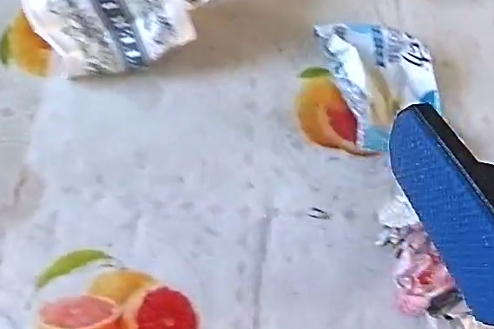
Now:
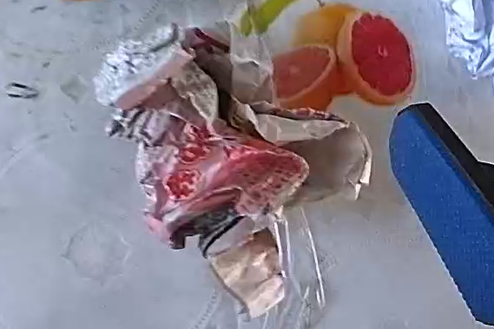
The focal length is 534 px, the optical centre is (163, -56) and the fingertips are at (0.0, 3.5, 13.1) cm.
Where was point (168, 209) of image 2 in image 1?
[416, 293]
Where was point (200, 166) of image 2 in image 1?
[438, 267]
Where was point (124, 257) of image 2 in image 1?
[367, 328]
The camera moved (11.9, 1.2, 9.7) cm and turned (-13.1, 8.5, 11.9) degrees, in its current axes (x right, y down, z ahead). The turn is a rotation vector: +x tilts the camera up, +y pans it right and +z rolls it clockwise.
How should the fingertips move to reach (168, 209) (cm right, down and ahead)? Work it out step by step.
Same point in image 1: (416, 293)
Lens distortion: too large to triangulate
Depth ~ 14.9 cm
Right of the camera ~ 0.2 cm
Down from the camera ~ 8.1 cm
Offset = (right, down, depth) - fingertips = (0.2, 8.1, 14.9) - (0.0, 3.5, 13.1) = (0.2, 4.6, 1.8) cm
Would the fingertips close on that exact spot? no
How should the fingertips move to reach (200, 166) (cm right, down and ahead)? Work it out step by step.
Same point in image 1: (438, 267)
Lens distortion: too large to triangulate
Depth ~ 15.2 cm
Right of the camera ~ 1.1 cm
Down from the camera ~ 6.7 cm
Offset = (right, down, depth) - fingertips = (1.1, 6.7, 15.2) - (0.0, 3.5, 13.1) = (1.1, 3.2, 2.1) cm
Would the fingertips close on that exact spot? no
